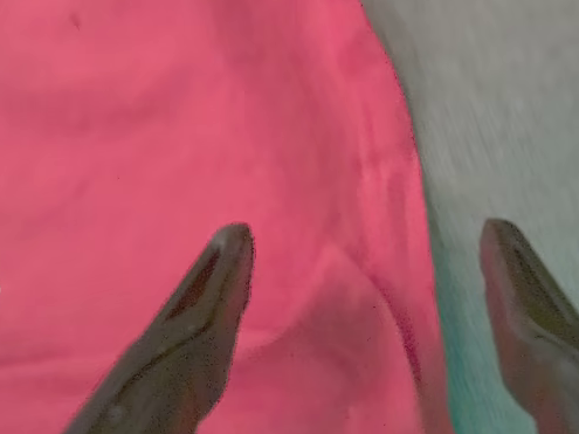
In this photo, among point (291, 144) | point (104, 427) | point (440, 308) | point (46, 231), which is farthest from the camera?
point (46, 231)

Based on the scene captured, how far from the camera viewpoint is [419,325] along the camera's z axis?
131mm

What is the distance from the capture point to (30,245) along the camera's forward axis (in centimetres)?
19.3

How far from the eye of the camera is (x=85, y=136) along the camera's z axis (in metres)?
0.200

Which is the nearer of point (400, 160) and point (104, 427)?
point (104, 427)

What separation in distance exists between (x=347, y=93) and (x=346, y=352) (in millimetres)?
73

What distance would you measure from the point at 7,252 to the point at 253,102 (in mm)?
94

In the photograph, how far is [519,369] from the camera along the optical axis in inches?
3.15

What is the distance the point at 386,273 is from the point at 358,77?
0.189ft

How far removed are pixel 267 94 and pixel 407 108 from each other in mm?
43

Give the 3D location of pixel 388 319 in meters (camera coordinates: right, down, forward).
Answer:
(0.023, 0.023, 0.129)

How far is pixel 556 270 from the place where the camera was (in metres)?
0.127

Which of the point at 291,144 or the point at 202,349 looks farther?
the point at 291,144

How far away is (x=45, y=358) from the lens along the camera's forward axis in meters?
0.175

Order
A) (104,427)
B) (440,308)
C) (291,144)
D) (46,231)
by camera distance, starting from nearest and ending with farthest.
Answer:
(104,427) → (440,308) → (291,144) → (46,231)

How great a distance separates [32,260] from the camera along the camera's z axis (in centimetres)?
19.0

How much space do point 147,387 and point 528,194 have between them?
0.098 metres

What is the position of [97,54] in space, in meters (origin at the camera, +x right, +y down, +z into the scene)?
(-0.065, -0.056, 0.203)

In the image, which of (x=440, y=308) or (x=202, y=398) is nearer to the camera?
(x=202, y=398)

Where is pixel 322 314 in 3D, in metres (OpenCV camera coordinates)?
(0.008, 0.023, 0.135)

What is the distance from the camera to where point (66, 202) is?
19.4cm

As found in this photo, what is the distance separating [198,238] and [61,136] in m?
0.071

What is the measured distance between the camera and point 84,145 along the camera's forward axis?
199mm
